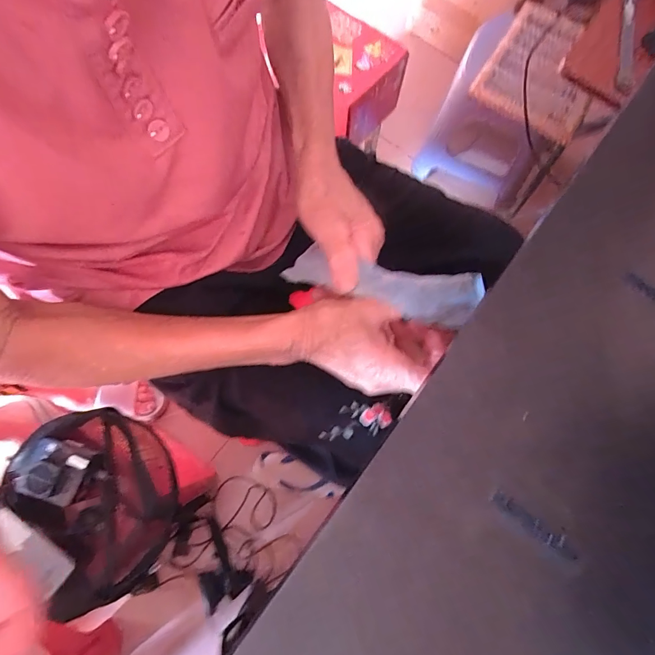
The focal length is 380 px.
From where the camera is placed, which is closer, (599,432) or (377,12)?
(599,432)

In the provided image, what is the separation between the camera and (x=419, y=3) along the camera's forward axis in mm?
1295

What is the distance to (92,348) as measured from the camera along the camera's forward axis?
27.6 cm

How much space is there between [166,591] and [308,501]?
353 mm

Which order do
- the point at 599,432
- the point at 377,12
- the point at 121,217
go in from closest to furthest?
the point at 121,217
the point at 599,432
the point at 377,12

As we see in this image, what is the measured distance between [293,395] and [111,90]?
0.841 ft

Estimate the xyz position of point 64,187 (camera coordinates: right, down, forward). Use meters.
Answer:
(-0.149, -0.079, 0.216)

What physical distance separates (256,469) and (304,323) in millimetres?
714

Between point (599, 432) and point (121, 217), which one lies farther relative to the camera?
point (599, 432)

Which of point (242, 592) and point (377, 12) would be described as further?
point (377, 12)

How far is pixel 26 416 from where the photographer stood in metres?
0.91

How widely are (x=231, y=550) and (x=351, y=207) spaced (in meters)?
0.85

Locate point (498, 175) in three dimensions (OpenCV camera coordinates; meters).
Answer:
(0.497, -0.440, 1.111)

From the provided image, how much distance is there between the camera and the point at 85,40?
163 millimetres

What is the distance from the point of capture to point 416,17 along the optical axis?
1.30 metres

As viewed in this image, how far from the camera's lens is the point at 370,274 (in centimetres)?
30.1

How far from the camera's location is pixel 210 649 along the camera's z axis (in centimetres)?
94.8

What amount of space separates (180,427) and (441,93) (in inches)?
50.80

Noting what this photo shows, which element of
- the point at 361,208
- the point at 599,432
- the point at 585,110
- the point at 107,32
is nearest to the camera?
the point at 107,32

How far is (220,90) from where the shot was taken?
0.790 feet

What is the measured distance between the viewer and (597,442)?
1.538 ft

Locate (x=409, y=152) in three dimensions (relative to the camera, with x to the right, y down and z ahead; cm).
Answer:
(28.8, -61.3, 134.3)

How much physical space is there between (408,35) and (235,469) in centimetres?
150.1
